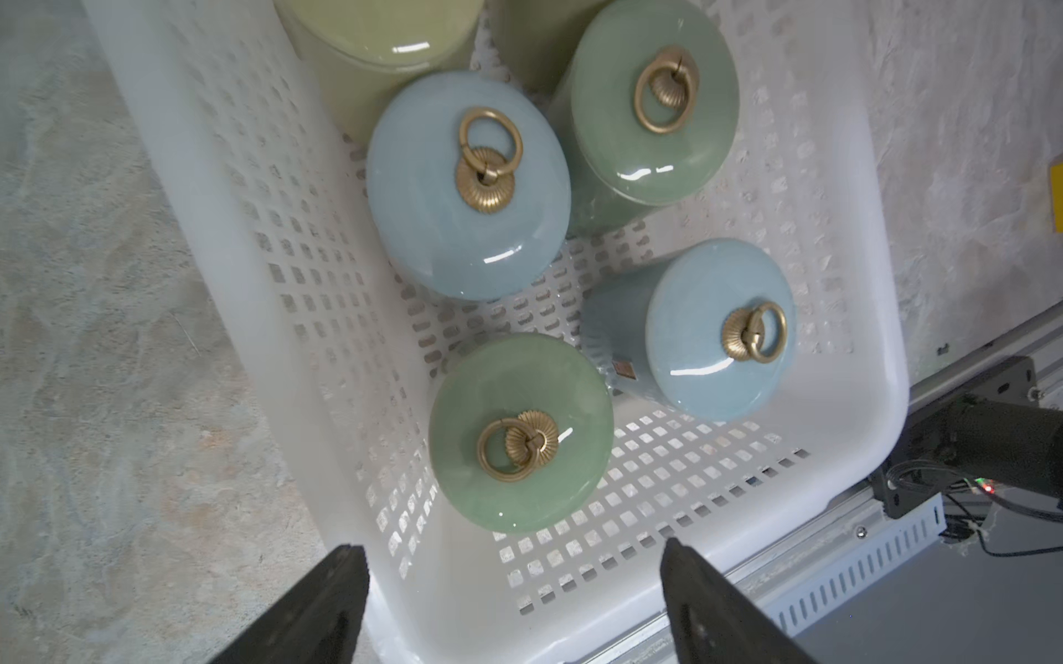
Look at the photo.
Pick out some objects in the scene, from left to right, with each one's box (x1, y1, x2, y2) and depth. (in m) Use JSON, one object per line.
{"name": "white plastic basket", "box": [86, 0, 908, 663], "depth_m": 0.150}
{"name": "green ceramic jar", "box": [275, 0, 483, 146], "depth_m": 0.128}
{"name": "light blue ceramic jar", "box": [367, 72, 570, 302], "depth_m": 0.133}
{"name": "green ceramic jar", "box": [429, 334, 613, 532], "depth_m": 0.143}
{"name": "green ceramic jar", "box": [487, 0, 608, 95], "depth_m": 0.183}
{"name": "green ceramic jar", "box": [547, 0, 739, 236], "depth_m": 0.151}
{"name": "light blue ceramic jar", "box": [581, 239, 796, 421], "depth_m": 0.168}

